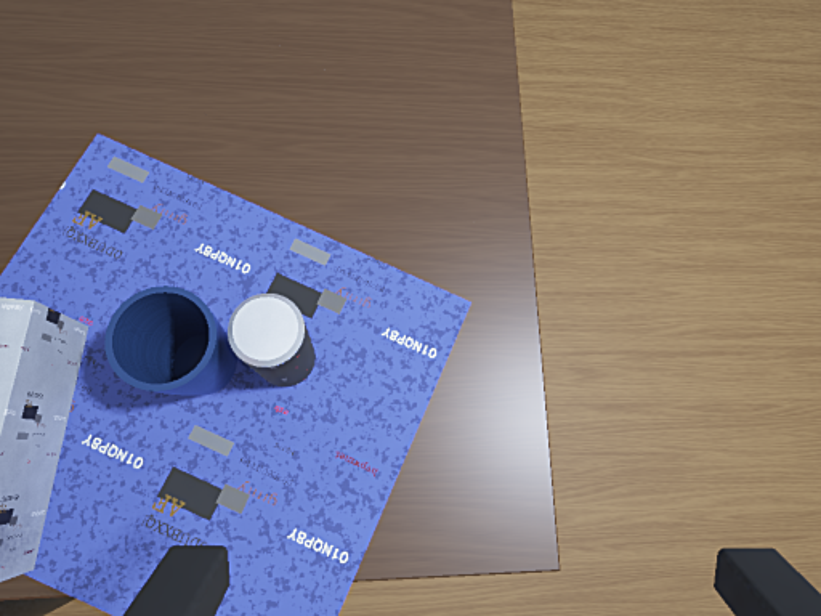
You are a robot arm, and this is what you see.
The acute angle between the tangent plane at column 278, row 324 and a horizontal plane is 0°.
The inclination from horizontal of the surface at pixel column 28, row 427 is 90°.
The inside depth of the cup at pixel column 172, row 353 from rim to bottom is 0.115m.
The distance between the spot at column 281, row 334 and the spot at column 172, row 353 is 0.167m.
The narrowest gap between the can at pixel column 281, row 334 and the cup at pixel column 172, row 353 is 0.010m.
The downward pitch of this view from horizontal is 75°.
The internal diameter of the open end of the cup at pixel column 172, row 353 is 0.066m.
